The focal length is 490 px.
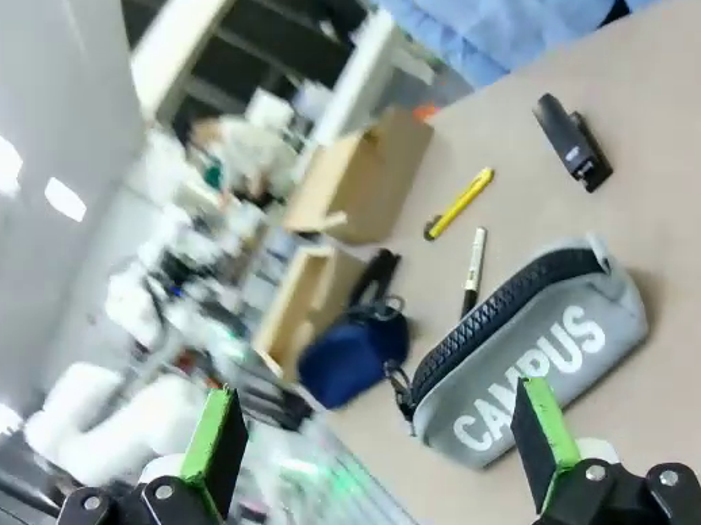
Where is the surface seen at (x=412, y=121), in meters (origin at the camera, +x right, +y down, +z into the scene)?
(0.113, -0.259, 0.874)

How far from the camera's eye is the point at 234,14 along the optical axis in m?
5.489

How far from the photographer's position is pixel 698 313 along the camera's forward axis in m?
0.265

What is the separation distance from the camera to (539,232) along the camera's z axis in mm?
474

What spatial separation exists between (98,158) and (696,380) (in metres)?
5.264

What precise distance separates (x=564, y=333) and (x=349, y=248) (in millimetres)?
724

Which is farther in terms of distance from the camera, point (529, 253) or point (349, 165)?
point (349, 165)

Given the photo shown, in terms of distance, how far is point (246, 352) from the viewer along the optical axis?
245.7 centimetres

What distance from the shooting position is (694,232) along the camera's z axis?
0.292 metres

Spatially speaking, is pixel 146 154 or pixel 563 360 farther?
pixel 146 154

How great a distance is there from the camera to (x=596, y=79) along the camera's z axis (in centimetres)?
48.4

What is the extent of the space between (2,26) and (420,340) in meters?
2.644

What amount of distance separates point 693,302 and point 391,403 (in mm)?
397

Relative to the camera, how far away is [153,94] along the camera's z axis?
17.101 ft

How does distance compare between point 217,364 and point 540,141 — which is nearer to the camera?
point 540,141

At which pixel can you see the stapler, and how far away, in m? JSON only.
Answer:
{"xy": [574, 140], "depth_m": 0.417}

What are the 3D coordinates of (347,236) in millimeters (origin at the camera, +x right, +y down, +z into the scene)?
(-6, -48, 905)

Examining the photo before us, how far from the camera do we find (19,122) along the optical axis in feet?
8.530
